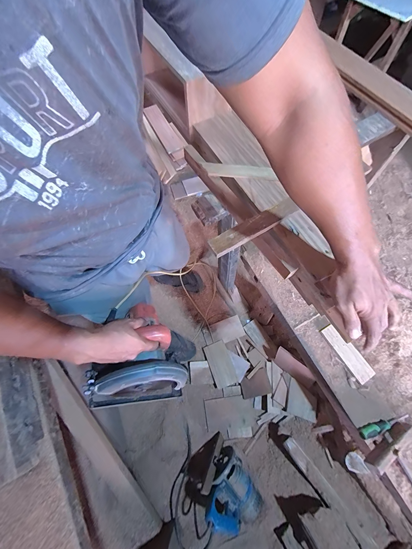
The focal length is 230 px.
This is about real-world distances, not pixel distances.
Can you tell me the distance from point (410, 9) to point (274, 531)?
267.3 centimetres

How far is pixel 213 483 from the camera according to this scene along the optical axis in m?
0.815

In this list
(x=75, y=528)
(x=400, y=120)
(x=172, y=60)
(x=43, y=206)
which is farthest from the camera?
(x=400, y=120)

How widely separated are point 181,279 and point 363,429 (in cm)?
96.3

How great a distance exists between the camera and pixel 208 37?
182 millimetres

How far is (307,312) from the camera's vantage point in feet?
3.058

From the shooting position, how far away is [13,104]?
160 mm

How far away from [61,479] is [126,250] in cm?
45.1

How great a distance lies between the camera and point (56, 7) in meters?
0.133

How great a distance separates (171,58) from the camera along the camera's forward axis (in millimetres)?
522

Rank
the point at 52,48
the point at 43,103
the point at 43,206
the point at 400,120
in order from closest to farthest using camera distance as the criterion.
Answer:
the point at 52,48 < the point at 43,103 < the point at 43,206 < the point at 400,120

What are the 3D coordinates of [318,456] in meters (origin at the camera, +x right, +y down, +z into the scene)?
(0.420, 0.678, 0.874)

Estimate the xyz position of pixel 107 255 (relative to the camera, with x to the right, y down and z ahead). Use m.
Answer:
(-0.158, -0.030, 0.375)

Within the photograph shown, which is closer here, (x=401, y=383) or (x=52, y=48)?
(x=52, y=48)

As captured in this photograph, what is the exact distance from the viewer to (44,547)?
15.54 inches

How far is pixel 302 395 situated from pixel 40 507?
932 millimetres

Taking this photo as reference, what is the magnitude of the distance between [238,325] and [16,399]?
0.952 m

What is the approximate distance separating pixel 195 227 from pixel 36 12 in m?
1.380

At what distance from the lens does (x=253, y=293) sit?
1297 mm

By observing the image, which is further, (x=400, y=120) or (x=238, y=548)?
(x=238, y=548)

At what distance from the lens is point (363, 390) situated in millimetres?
809

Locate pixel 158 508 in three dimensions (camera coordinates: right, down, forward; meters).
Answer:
(-0.170, 0.833, 0.836)

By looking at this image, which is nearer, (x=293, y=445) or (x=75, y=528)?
(x=75, y=528)
